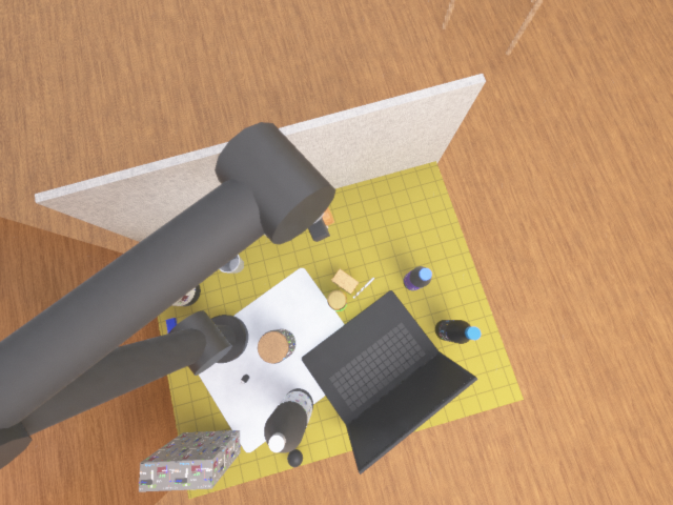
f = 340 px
**Question:** Need depth of the laptop at column 384, row 378 from the camera. I need it in centimeters.
**Answer:** 96.5 cm

**Question:** Find the depth of the box at column 345, row 281. I need it in centimeters.
**Answer:** 98.6 cm

**Question:** how far apart the point at column 432, row 318 and the box at column 345, row 281
I need it in centimeters.
**Answer:** 28.3 cm

**Question:** Which lies at a shorter distance from the camera: the point at column 118, row 318 or the bottle at column 417, row 278?
**Answer:** the point at column 118, row 318

